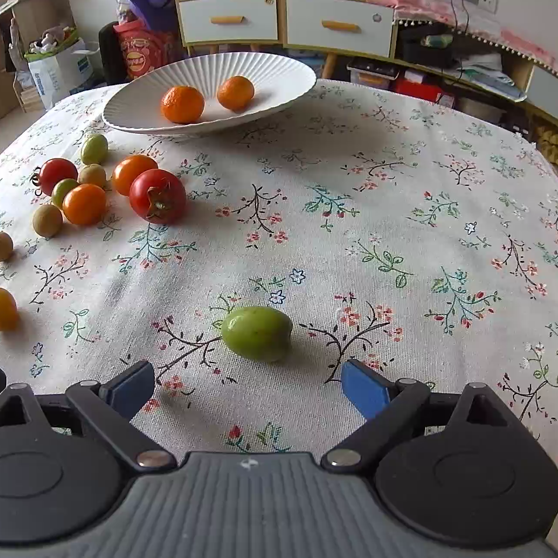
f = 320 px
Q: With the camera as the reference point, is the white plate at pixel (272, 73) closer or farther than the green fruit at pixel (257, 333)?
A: Farther
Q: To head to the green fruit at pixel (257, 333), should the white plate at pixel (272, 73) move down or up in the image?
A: Down
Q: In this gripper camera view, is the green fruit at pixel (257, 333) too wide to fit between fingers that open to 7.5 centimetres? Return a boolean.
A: False
